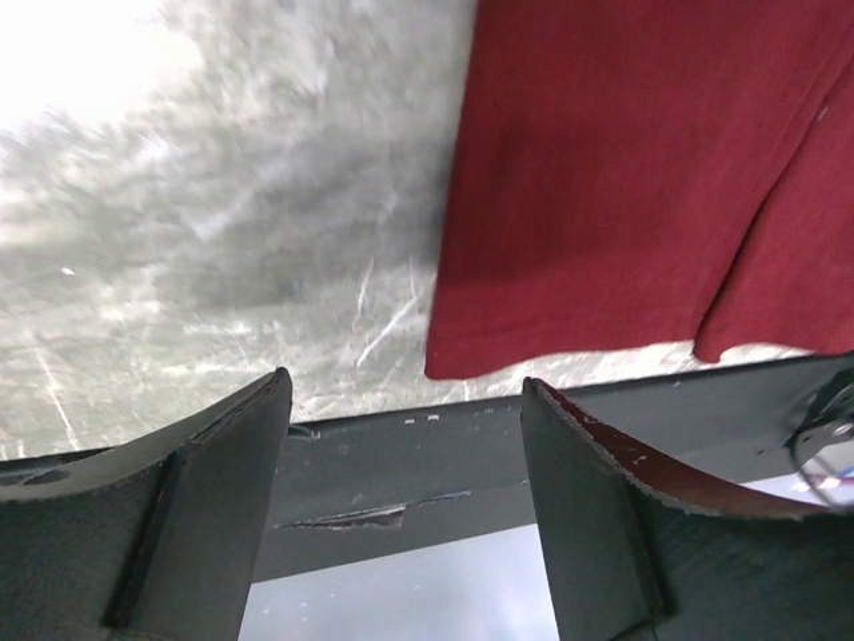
How far is the maroon cloth @ (x=654, y=174) laterally from where the fingertips are?
[A] left by 83mm
[B] right by 83mm
[B] right by 83mm

how much further forward from fingertips to the maroon cloth @ (x=654, y=174)
[A] 45mm
[B] 29mm
[C] 110mm
[D] 71mm
[D] 71mm

